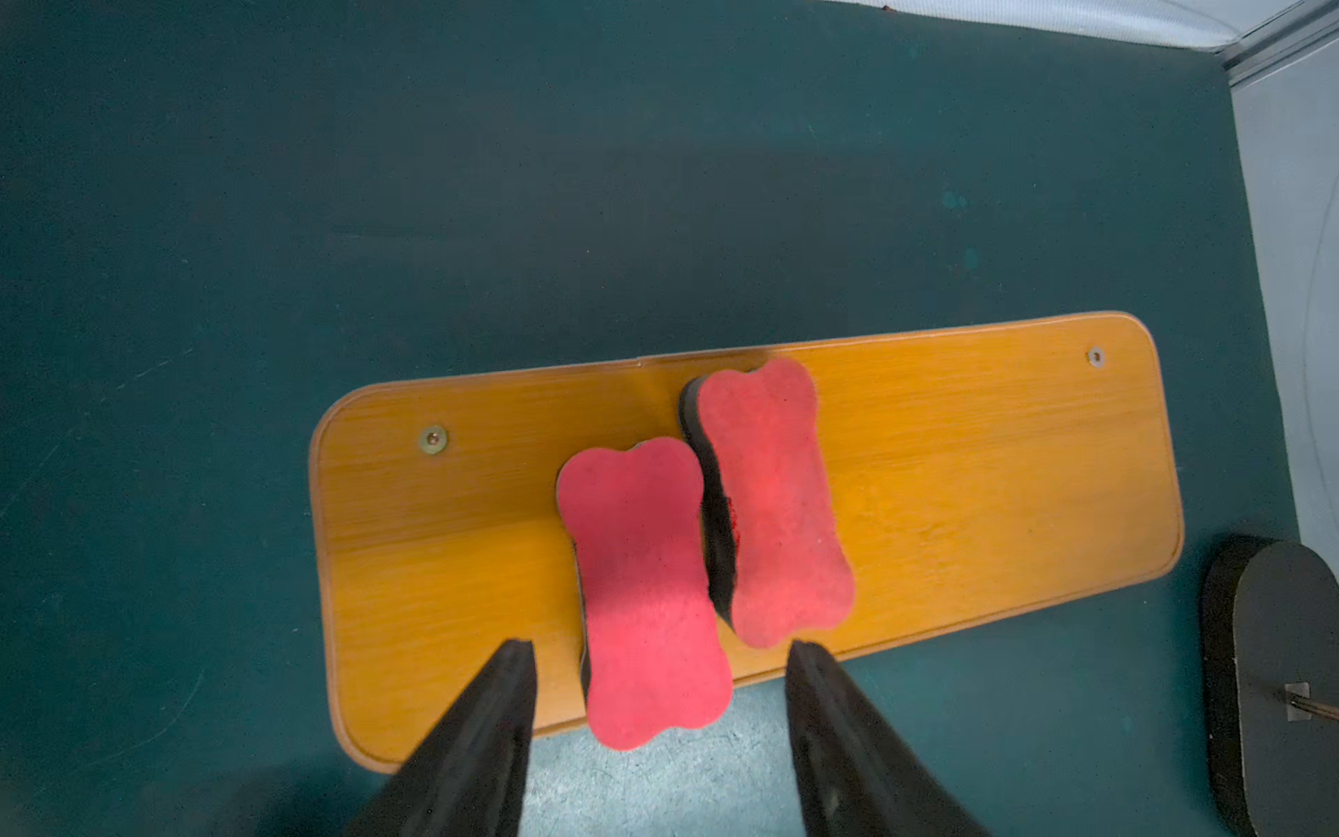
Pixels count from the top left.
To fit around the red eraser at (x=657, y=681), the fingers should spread 0.03 metres.
